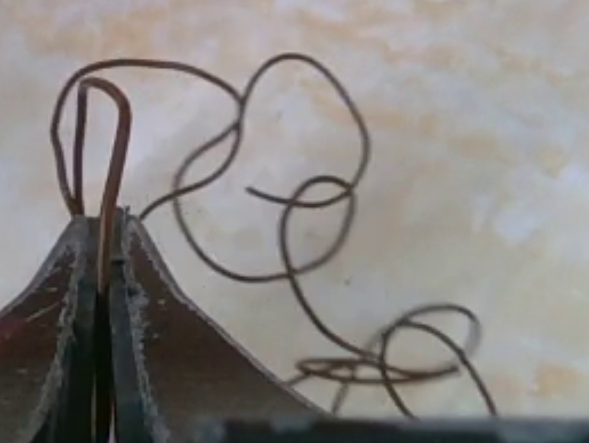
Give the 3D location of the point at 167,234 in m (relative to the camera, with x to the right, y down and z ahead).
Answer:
(-0.051, 0.005, 0.360)

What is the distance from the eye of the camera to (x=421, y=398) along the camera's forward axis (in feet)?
1.051

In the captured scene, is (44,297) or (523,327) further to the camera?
(523,327)

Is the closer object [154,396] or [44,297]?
[154,396]

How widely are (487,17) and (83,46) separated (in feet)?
0.583

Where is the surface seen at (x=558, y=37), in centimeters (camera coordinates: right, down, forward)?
(10.1, -7.2, 36.3)

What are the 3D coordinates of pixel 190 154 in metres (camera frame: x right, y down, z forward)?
(-0.043, -0.028, 0.373)

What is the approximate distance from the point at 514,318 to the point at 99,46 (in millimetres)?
212

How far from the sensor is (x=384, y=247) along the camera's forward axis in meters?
0.342

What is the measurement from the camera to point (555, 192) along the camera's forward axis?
33.9 centimetres

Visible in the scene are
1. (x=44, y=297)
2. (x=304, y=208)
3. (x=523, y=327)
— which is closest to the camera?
(x=44, y=297)

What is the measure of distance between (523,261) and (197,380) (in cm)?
26.2

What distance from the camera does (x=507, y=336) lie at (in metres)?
0.323

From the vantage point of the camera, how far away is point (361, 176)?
0.355 m

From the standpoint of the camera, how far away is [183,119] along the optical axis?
380 mm

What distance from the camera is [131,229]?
0.134m

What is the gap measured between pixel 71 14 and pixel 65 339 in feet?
1.148

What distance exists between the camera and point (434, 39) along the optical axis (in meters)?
0.373

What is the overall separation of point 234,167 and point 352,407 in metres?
0.104

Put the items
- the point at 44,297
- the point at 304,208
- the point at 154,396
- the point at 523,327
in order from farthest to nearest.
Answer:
the point at 304,208 > the point at 523,327 > the point at 44,297 > the point at 154,396

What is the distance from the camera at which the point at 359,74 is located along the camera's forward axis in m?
0.372

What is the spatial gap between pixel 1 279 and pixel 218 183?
99mm

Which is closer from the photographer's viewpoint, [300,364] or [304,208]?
[300,364]
